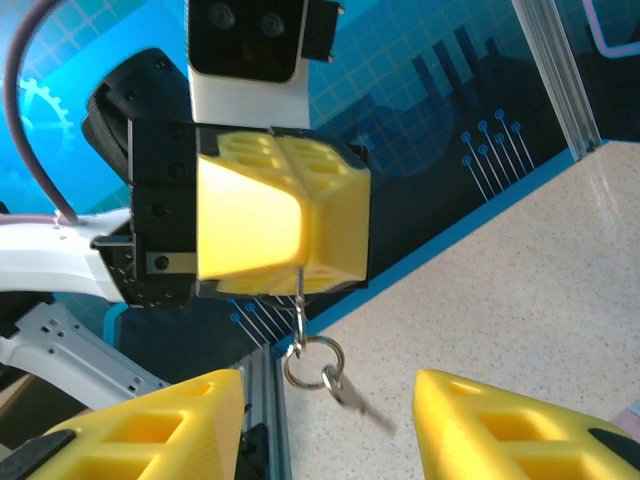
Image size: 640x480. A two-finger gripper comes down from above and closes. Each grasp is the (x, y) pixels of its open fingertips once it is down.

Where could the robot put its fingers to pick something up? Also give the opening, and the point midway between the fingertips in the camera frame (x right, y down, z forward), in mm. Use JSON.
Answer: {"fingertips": [[329, 407], [355, 373]], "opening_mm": 60, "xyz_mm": [30, 205, 548]}

